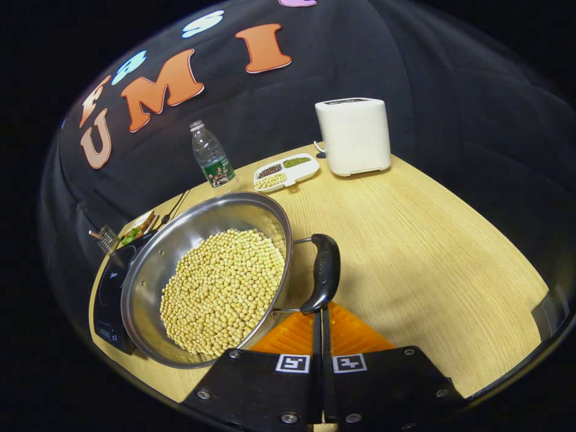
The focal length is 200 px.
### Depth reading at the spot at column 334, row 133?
The camera sees the spot at column 334, row 133 at a depth of 26.6 centimeters.

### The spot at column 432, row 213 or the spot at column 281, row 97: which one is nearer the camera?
Depth-wise, of the spot at column 432, row 213 and the spot at column 281, row 97, the nearer is the spot at column 432, row 213.

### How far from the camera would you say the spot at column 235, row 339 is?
The spot at column 235, row 339 is at a depth of 14.3 centimeters.

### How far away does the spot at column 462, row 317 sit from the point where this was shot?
Relative to the camera, the spot at column 462, row 317 sits at a depth of 8.7 centimeters.

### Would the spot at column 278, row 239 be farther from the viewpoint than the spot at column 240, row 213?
no

